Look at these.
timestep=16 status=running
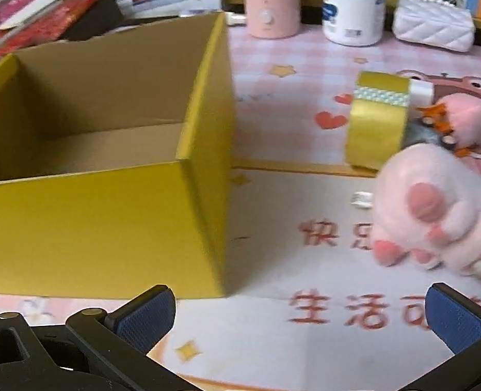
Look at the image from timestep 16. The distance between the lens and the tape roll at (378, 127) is 277 millimetres.
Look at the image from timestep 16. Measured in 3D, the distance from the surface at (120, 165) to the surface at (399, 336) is 292 millimetres.
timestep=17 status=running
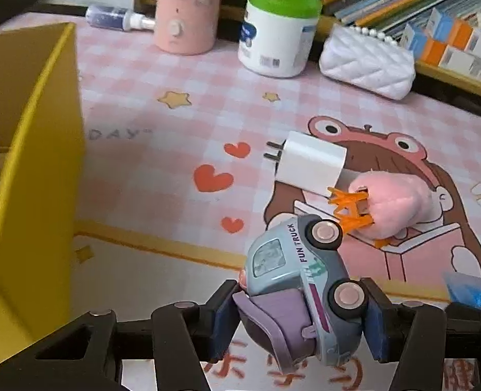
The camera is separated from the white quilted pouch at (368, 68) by 453 millimetres.
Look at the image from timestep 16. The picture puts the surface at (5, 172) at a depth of 350 millimetres.
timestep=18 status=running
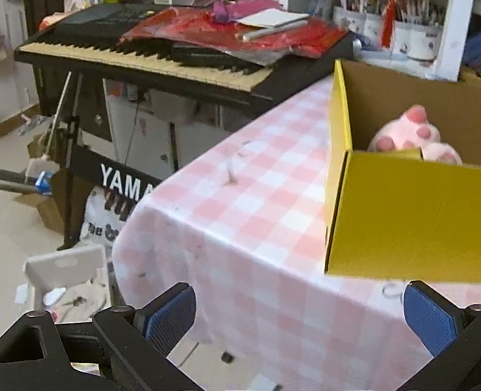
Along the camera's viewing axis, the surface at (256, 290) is 354 millimetres out.
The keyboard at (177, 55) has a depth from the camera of 697 millimetres.
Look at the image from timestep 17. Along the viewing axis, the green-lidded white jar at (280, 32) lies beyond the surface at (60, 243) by 205 millimetres.
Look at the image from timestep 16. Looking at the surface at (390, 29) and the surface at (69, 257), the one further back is the surface at (390, 29).
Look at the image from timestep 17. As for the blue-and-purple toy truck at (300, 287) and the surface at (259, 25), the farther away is the surface at (259, 25).
